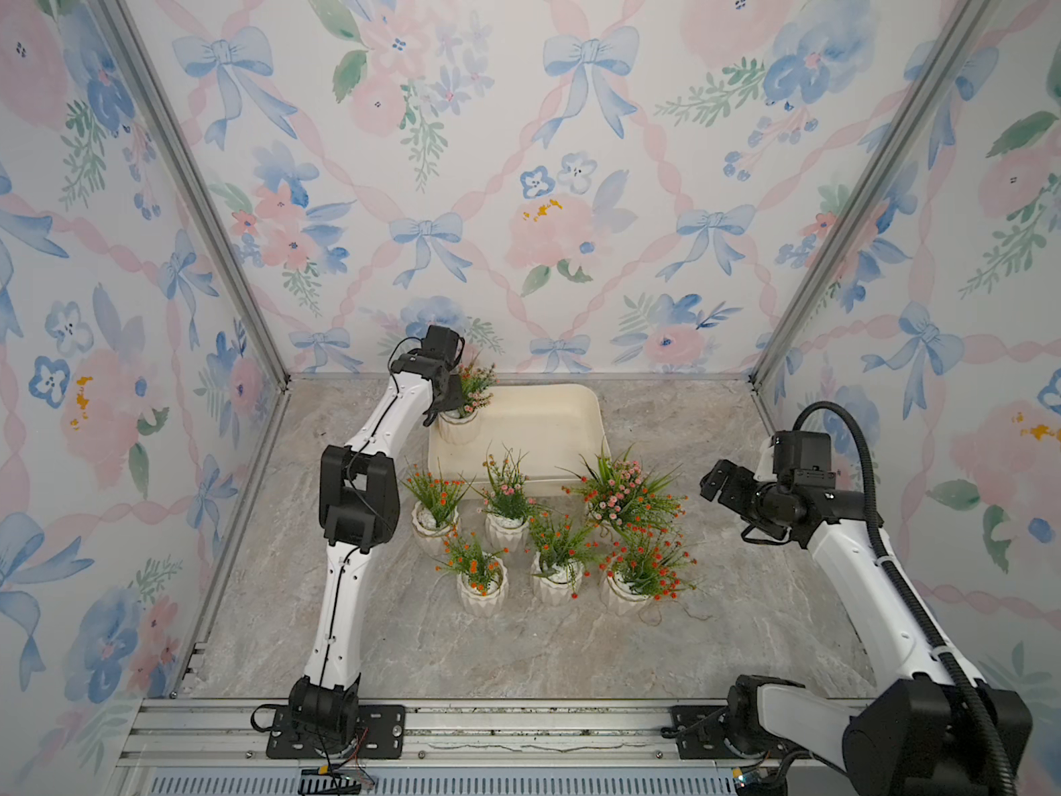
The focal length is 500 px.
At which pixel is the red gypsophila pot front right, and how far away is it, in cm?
(646, 564), 77.5 cm
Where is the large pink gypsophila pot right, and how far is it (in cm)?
(618, 494), 85.1 cm
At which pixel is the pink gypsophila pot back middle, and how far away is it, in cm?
(506, 503), 88.4 cm
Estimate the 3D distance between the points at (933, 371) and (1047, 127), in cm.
32.7
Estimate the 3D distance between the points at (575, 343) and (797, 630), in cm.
72.3
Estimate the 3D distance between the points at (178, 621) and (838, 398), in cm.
131.0
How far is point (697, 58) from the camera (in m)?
0.771
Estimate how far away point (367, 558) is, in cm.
65.4
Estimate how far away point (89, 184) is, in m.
0.674
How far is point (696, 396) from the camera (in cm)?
120.6
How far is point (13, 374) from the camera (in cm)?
55.0
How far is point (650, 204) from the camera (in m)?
0.939
